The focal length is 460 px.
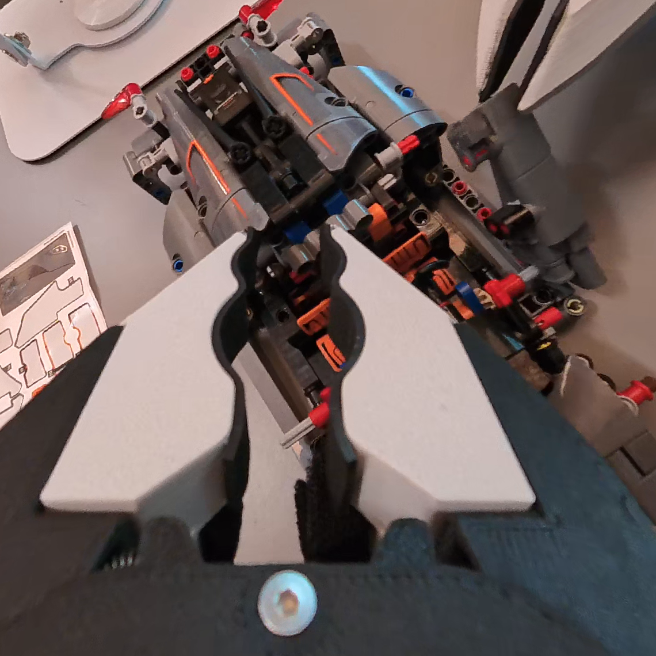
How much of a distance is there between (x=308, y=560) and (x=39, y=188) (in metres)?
0.262

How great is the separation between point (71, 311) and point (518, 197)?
8.82 inches

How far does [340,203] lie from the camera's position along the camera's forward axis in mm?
156

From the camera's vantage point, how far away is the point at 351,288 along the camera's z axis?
105mm

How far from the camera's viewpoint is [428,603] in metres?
0.053

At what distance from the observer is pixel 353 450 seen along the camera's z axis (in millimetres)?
72

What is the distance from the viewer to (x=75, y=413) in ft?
0.242

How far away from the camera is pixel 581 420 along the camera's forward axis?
0.135 meters

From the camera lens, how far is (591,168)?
19.2 cm

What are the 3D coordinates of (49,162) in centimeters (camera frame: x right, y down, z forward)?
(-18.0, -10.7, 27.3)

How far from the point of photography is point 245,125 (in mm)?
171

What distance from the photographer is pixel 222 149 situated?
169 millimetres

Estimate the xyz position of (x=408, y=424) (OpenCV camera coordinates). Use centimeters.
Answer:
(1.2, 1.5, 7.6)

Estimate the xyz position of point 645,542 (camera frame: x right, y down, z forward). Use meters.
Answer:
(0.039, 0.026, 0.065)
